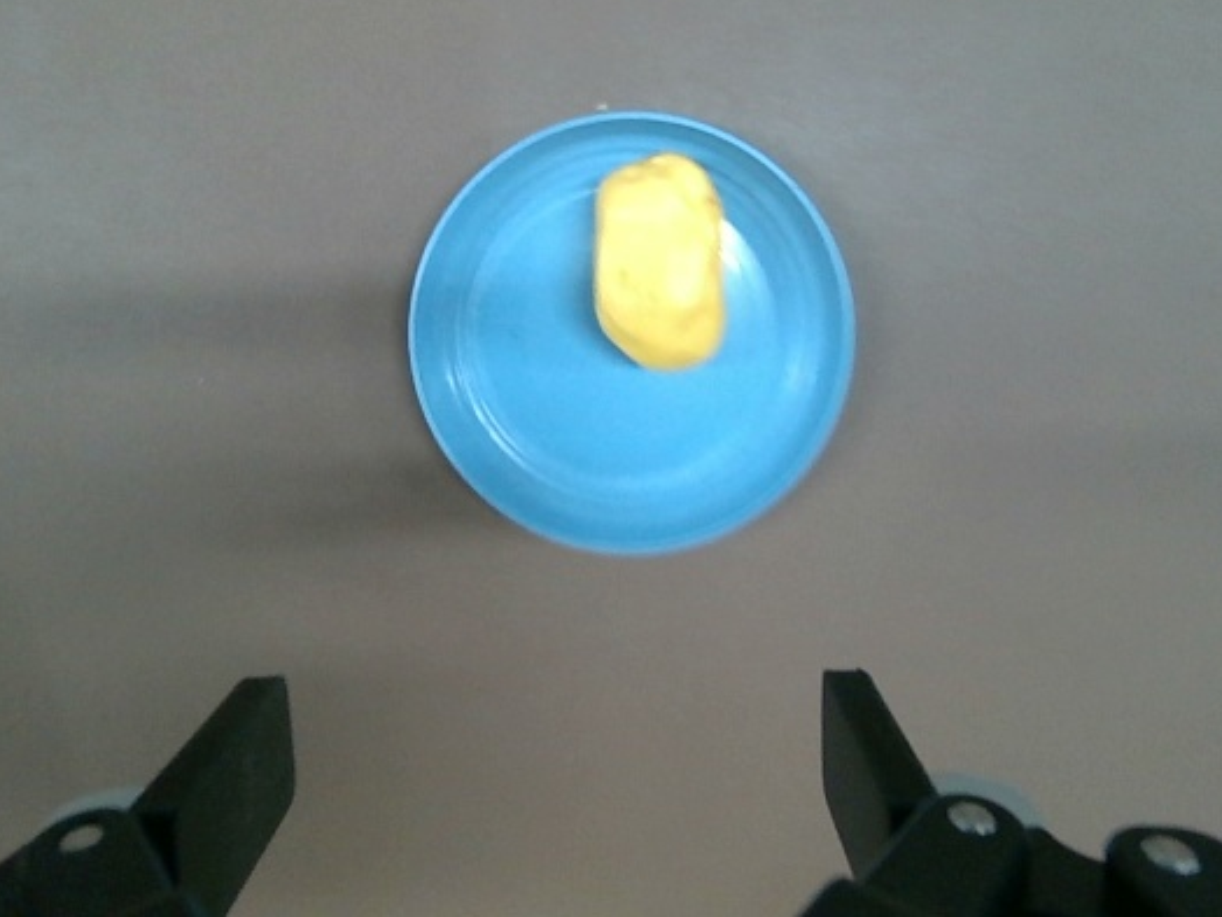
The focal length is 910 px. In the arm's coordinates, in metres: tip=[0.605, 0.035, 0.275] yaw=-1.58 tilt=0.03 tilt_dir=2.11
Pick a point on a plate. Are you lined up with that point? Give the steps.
Plate: pixel (602, 451)
Spot straight below the gripper: (601, 416)
Gap right in the picture ≈ 0.000 m
Gap up in the picture ≈ -0.016 m
Picture right, in the arm's axes = (cos(yaw), sin(yaw)) = (cos(-1.58), sin(-1.58)) = (-0.009, -1.000)
Picture up, in the arm's axes = (-sin(yaw), cos(yaw)) = (1.000, -0.009)
Move = gap right · picture right + gap up · picture up = 0.000 · (-0.009, -1.000) + (-0.016) · (1.000, -0.009) = (-0.016, 0.000) m
Goal = tip + move = (0.605, 0.035) + (-0.016, 0.000) = (0.589, 0.035) m
Length of the move = √((-0.016)² + 0.000²) = 0.016 m
Lined up (within 0.02 m)? 0.016 < 0.02, so yes
